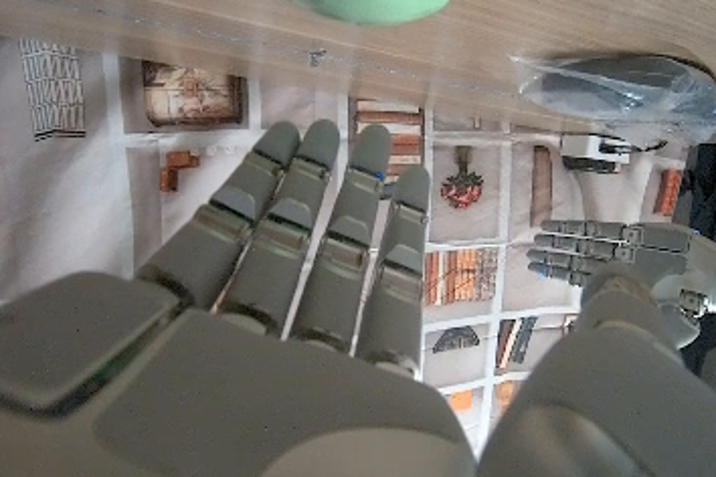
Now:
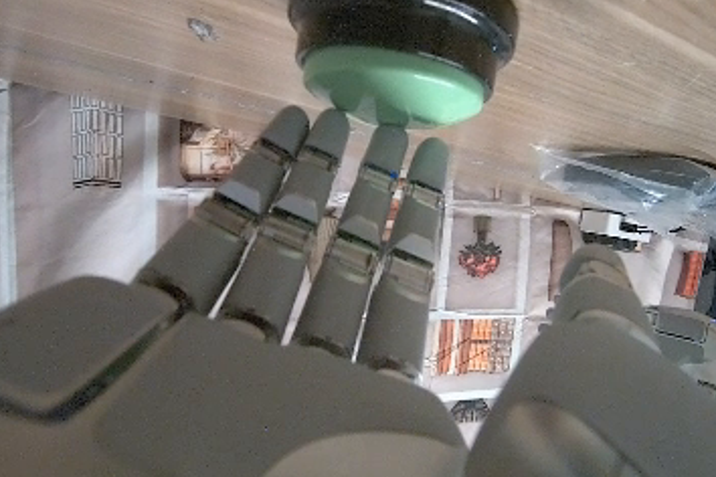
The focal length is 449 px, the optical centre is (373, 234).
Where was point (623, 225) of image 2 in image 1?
[603, 146]
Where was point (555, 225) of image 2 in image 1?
[535, 151]
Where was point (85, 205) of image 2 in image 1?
[51, 157]
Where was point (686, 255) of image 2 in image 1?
[664, 174]
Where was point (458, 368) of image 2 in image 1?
[445, 298]
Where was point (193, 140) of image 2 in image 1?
[157, 82]
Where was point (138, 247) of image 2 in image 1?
[112, 200]
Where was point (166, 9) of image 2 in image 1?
out of view
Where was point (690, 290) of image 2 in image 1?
[668, 207]
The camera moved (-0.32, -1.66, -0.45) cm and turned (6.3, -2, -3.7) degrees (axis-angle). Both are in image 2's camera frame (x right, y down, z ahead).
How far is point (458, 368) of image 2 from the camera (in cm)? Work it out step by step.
Match in image 1: (445, 298)
Lens distortion: small, but non-square pixels can throw off triangulation
Estimated depth ≈ 90.2 cm
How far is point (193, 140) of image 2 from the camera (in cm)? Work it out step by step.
Match in image 1: (157, 82)
Lens distortion: small, but non-square pixels can throw off triangulation
Estimated depth ≈ 68.2 cm
